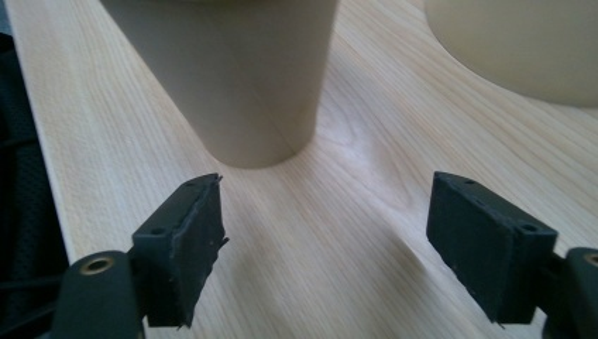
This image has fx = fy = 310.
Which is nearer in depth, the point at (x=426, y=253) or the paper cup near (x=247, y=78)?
paper cup near (x=247, y=78)
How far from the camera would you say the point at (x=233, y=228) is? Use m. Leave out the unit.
0.119
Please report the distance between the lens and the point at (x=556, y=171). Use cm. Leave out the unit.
12.7
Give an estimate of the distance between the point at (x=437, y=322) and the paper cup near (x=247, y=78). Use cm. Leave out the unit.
9.8
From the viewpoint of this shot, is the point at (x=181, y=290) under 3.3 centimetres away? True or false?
false
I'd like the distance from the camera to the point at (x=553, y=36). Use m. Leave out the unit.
0.124
